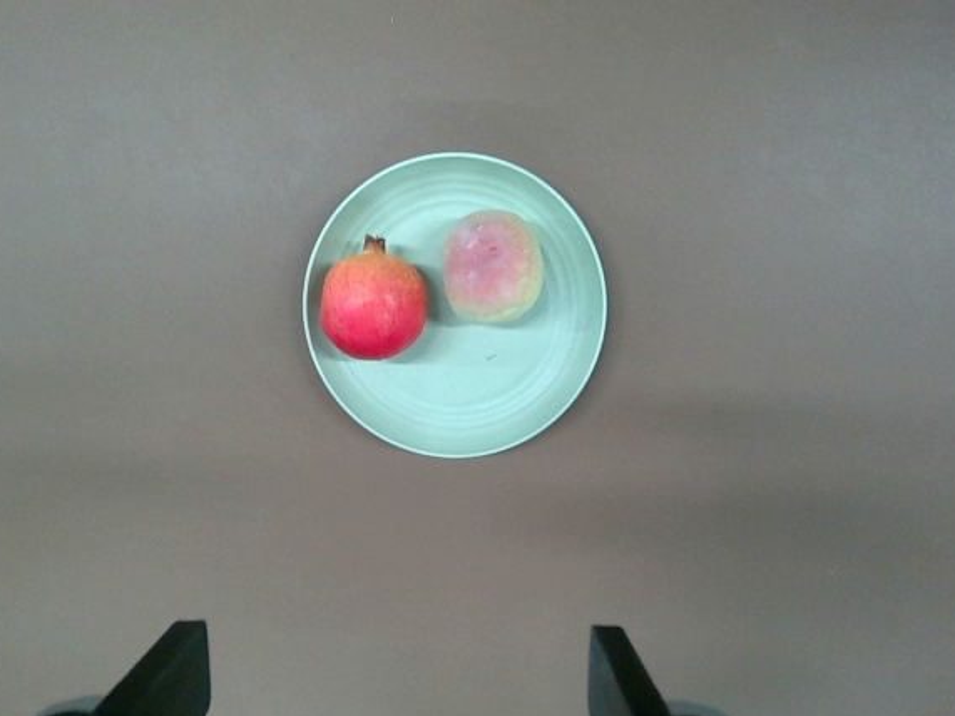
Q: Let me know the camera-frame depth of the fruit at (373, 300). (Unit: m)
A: 0.427 m
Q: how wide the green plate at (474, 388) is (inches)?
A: 8.9 in
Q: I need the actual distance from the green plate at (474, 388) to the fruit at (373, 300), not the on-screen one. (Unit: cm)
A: 12.4 cm
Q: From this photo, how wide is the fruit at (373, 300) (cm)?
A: 7.6 cm
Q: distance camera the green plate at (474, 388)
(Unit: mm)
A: 513 mm
